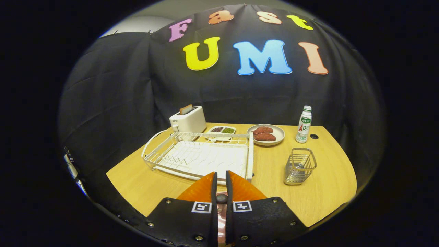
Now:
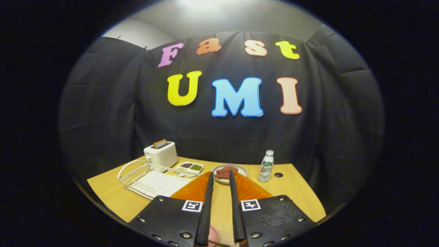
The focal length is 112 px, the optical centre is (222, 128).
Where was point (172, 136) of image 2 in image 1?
[198, 101]
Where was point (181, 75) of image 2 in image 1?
[197, 43]
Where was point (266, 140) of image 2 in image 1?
[298, 99]
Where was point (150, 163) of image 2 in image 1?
[177, 133]
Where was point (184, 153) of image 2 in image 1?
[212, 119]
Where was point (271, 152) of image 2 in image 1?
[309, 107]
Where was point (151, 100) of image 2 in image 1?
[168, 71]
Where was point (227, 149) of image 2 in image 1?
[259, 110]
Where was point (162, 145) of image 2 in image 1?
[189, 111]
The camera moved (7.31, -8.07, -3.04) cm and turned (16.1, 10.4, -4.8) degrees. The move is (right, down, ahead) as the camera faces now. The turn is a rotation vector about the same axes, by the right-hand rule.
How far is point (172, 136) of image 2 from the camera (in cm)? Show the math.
Match in image 1: (198, 101)
Lens distortion: small
With the camera's turn undone = (198, 101) rotated by (-16.1, -10.4, 4.8) degrees = (178, 130)
Shift in x = 178 - 172 = 6 px, too small to triangulate
Depth ≈ 79.7 cm
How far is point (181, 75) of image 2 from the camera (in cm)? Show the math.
Match in image 1: (197, 43)
Lens distortion: too large to triangulate
Depth ≈ 73.1 cm
